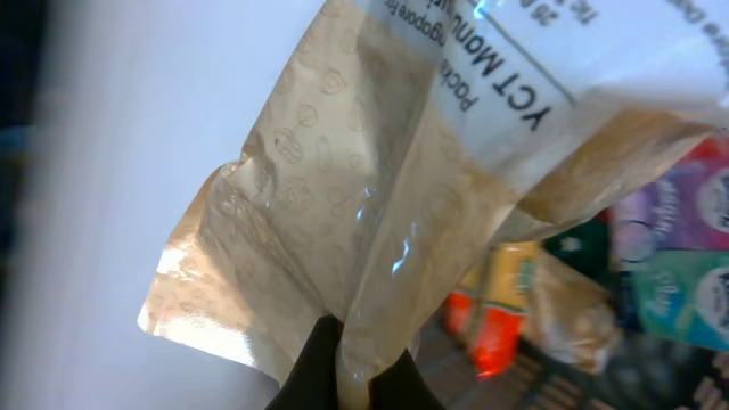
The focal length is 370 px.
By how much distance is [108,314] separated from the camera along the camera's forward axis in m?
0.331

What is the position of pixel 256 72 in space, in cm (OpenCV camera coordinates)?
(-10.5, -12.8, 35.3)

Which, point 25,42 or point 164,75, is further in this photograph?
point 164,75

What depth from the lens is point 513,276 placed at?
330mm

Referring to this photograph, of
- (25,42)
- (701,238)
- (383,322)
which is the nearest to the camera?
(383,322)

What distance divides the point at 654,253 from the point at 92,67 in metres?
0.402

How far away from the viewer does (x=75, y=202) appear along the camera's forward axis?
285 millimetres

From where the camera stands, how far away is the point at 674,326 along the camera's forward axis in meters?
0.218

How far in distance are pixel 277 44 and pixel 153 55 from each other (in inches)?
4.50

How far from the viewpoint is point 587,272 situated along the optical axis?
0.307m

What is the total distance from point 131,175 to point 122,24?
0.379 ft

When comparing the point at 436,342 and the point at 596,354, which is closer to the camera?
the point at 596,354

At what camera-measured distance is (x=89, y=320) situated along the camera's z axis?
0.320 meters

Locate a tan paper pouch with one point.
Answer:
(341, 205)

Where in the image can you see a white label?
(535, 68)

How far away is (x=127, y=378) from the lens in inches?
14.36

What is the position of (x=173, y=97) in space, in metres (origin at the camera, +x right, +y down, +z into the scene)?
(-0.162, -0.091, 0.308)

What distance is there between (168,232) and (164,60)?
0.496 ft

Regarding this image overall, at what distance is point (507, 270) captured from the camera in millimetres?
331
